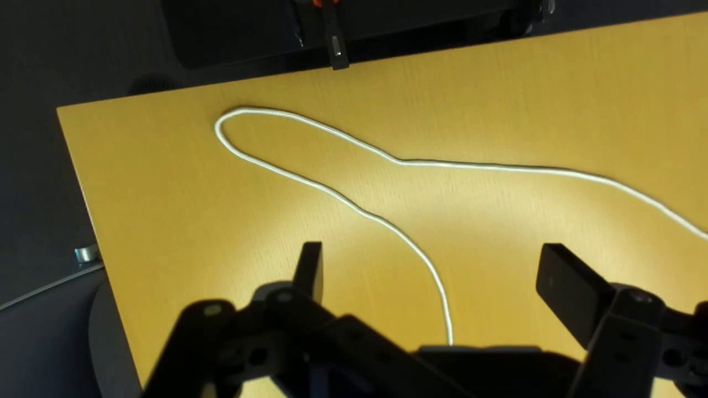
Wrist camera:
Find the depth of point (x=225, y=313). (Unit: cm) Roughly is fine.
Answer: 11 cm
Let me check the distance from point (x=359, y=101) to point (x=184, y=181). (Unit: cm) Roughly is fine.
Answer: 23 cm
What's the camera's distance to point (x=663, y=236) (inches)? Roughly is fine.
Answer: 20 in
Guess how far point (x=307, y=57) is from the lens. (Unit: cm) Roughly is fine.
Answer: 49 cm
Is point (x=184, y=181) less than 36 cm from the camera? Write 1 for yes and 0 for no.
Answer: 0
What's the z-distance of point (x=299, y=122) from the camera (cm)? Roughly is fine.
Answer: 48 cm
